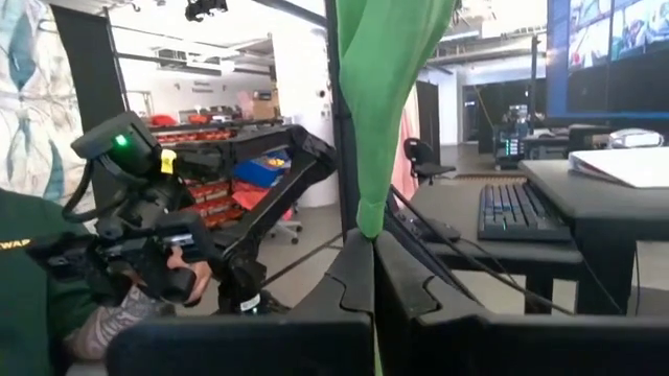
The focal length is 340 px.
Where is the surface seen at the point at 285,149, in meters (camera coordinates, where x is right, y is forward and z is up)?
(-0.094, 0.604, 0.071)

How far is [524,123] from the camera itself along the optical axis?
11.704 feet

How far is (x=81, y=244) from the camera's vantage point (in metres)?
0.360

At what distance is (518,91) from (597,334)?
472.2 centimetres

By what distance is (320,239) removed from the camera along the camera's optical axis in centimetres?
329.5

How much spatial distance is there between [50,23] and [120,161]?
1.827 m

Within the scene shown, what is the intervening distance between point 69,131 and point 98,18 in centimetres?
64.2

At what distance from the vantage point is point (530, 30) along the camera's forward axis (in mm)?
4155

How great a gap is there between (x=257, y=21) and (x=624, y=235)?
15.690 feet

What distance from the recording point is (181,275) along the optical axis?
379 millimetres

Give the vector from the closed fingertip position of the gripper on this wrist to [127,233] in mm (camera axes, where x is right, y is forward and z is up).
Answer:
(-238, 249, -29)

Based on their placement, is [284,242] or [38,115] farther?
[284,242]

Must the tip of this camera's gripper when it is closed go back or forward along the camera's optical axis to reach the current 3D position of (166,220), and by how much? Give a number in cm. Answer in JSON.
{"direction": "forward", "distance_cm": 24.9}

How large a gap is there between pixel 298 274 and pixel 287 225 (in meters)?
0.999

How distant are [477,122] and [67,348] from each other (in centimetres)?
457.8

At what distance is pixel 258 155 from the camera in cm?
54.4

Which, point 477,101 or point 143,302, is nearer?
point 143,302

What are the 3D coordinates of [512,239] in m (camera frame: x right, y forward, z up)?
(0.328, 0.631, -0.095)

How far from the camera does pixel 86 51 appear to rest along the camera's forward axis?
5.674 feet

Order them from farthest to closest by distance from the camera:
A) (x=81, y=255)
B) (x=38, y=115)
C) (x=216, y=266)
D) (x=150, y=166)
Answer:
(x=38, y=115)
(x=216, y=266)
(x=150, y=166)
(x=81, y=255)

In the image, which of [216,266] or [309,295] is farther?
[216,266]

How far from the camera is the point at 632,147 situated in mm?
874

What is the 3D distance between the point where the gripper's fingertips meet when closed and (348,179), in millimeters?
247

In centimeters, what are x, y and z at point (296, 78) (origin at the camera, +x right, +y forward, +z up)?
(-48.4, 385.1, 126.9)

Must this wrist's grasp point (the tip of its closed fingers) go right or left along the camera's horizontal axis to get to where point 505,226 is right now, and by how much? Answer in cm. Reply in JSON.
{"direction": "right", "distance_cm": 31.3}

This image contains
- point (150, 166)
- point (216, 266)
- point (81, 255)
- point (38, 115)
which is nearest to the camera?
point (81, 255)

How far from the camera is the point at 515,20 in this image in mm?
4210
